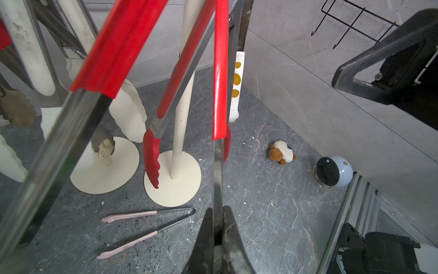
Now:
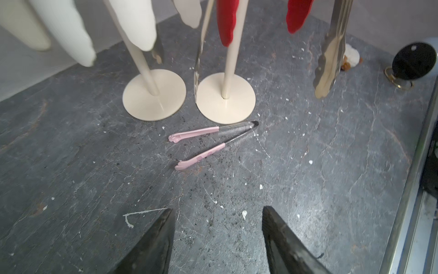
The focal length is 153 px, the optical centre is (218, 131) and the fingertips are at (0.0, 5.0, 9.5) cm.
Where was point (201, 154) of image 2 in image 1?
[129, 243]
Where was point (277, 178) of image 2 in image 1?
out of view
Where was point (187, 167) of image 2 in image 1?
[111, 256]
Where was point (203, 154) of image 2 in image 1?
[131, 243]
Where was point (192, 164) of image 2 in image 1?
[118, 253]
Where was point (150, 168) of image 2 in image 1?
[72, 251]
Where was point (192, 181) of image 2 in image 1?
[113, 271]
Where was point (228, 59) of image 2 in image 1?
[174, 146]
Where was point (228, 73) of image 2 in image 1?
[175, 158]
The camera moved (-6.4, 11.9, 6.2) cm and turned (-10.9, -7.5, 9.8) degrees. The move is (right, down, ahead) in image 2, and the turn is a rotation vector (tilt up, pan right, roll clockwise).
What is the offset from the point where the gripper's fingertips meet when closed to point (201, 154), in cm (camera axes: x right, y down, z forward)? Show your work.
Same point in image 1: (129, 243)
Lens distortion: small, but non-square pixels can throw off triangulation
Estimated depth: about 27.0 cm
Right of the camera: about -3.0 cm
Down from the camera: about 3.9 cm
Offset = (right, down, depth) - fingertips = (-3.0, 3.9, 27.0) - (0.0, 5.0, 9.5) = (-3.0, -1.1, 17.5) cm
If I closed now, would that point be between the fingertips? no
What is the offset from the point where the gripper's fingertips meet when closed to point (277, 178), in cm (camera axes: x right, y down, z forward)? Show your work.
Same point in image 1: out of view, so can't triangulate
Estimated depth: about 28.2 cm
Right of the camera: about 10.9 cm
Down from the camera: about 8.1 cm
Offset = (right, down, depth) - fingertips = (10.9, 8.1, 28.2) - (0.0, 5.0, 9.5) = (10.9, 3.1, 18.7) cm
If I closed now, would that point be between the fingertips? no
